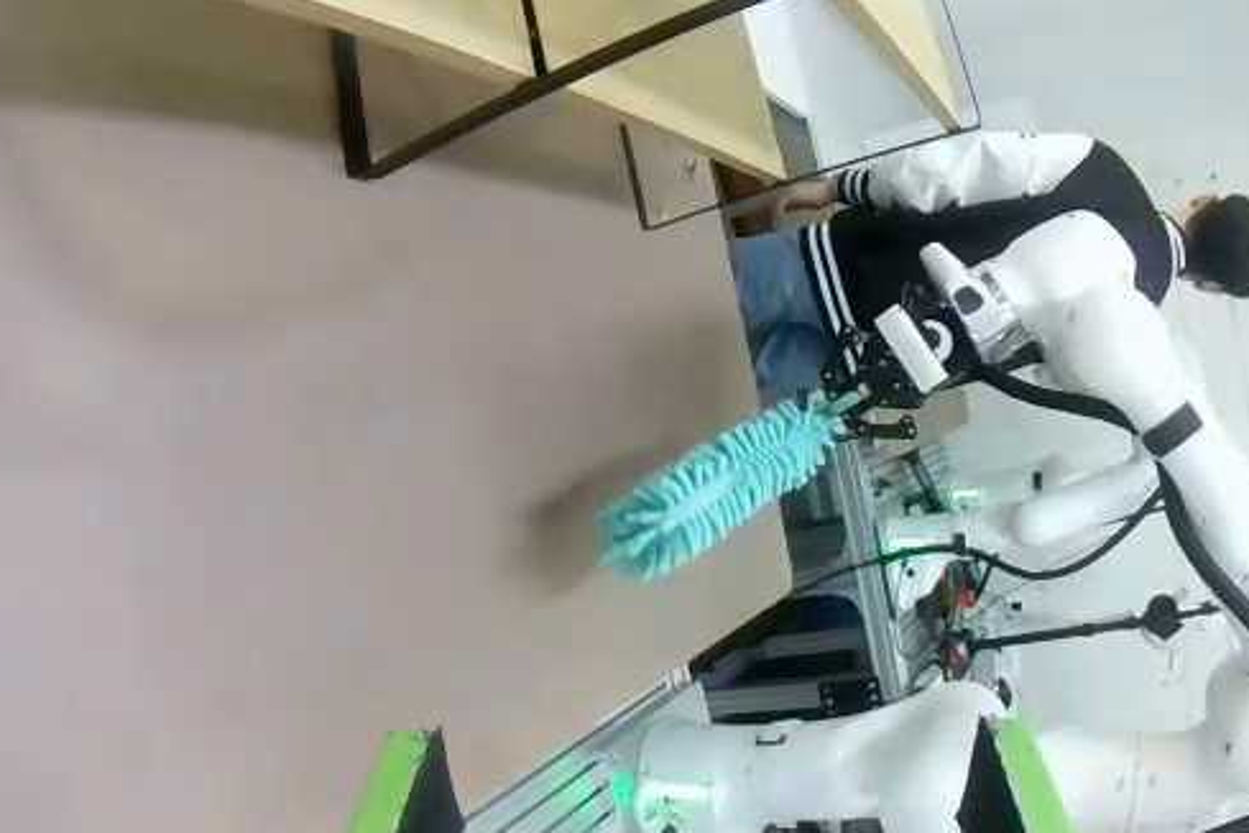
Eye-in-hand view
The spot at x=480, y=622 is 0 millimeters above the table.
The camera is 437 millimeters above the table.
